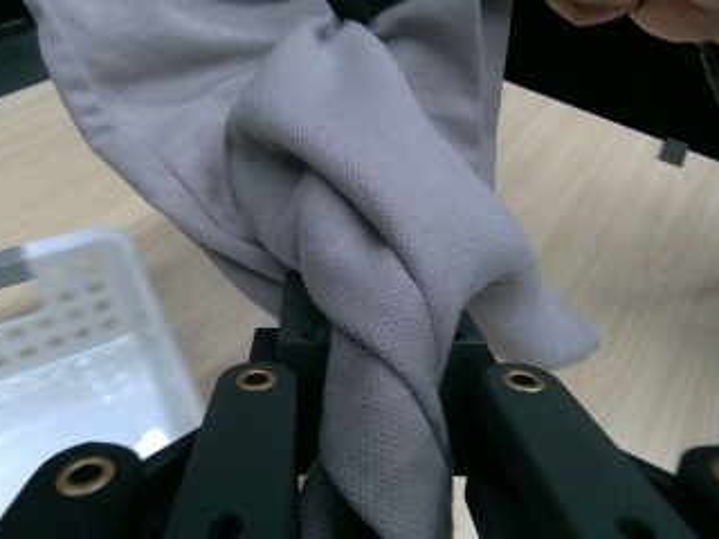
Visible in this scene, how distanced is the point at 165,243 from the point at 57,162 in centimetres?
13.4

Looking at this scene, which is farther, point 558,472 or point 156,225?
point 156,225

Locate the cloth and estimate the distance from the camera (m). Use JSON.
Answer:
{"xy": [369, 259], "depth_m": 0.077}

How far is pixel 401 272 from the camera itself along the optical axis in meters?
0.08

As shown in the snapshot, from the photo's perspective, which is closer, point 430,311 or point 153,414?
point 430,311

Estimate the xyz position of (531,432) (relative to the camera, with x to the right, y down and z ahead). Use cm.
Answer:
(2.2, 2.1, 6.4)

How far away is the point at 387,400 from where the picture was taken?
0.07 meters

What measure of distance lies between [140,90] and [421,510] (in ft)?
0.45

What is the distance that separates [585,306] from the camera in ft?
1.13

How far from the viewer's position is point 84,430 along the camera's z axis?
234 mm

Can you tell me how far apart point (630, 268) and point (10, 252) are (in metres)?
0.40

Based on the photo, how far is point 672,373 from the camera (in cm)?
31.5

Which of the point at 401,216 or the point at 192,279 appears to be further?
the point at 192,279

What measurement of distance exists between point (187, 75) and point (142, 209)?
0.732 feet

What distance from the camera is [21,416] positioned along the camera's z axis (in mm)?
232

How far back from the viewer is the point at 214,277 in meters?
0.31

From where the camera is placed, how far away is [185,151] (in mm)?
126

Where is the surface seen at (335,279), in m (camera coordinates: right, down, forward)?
(-0.004, 0.002, 0.076)
